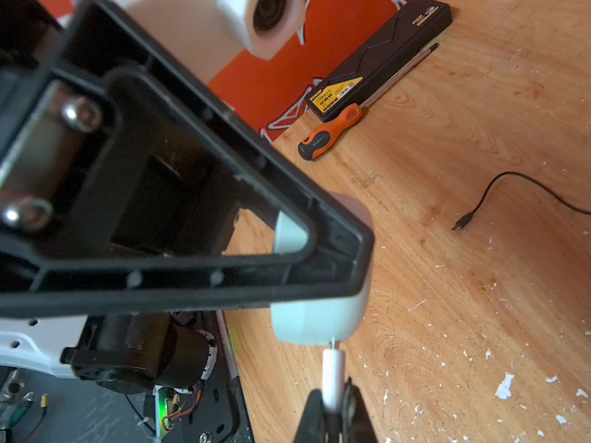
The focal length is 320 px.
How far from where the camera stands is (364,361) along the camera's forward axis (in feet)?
0.995

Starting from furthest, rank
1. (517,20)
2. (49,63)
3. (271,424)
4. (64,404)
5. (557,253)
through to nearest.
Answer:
(64,404) > (517,20) > (271,424) > (557,253) > (49,63)

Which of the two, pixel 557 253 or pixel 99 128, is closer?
pixel 99 128

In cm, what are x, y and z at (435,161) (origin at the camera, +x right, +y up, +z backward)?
(17.2, 6.8, -36.7)

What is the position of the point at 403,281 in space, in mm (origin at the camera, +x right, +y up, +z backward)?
(115, -59, -318)

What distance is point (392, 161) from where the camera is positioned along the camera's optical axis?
0.406 meters

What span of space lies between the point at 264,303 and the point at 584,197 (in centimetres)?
32.6

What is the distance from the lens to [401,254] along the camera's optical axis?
33.4cm

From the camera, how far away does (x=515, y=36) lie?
389mm

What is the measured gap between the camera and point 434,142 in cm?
38.2

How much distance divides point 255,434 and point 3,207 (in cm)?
33.5

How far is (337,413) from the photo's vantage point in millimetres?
82

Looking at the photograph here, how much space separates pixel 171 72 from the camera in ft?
0.254

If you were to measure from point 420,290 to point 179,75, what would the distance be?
290 mm

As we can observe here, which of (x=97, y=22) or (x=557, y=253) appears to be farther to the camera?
(x=557, y=253)

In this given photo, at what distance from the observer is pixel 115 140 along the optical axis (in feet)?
0.258

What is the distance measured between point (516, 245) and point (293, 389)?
0.855ft

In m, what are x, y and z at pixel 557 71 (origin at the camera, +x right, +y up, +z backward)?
(0.303, 0.162, -0.330)

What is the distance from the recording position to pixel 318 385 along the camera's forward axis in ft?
1.044

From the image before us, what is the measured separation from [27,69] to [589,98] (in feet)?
1.426

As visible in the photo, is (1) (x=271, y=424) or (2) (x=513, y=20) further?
(2) (x=513, y=20)

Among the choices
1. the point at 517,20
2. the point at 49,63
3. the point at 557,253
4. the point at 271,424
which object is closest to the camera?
the point at 49,63

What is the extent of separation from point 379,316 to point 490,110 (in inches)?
10.45
